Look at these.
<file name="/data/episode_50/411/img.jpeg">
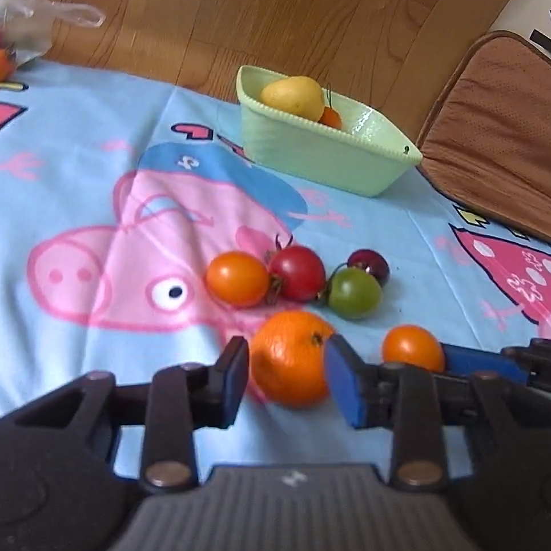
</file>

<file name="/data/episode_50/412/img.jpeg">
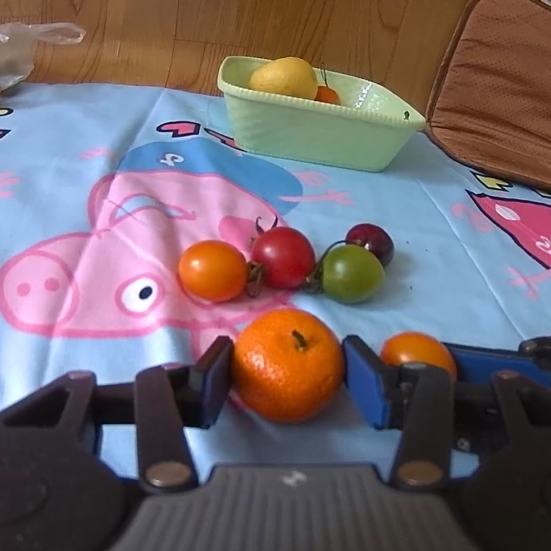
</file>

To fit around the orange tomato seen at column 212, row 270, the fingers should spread 3 centimetres.
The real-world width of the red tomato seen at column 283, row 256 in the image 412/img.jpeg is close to 3 centimetres.
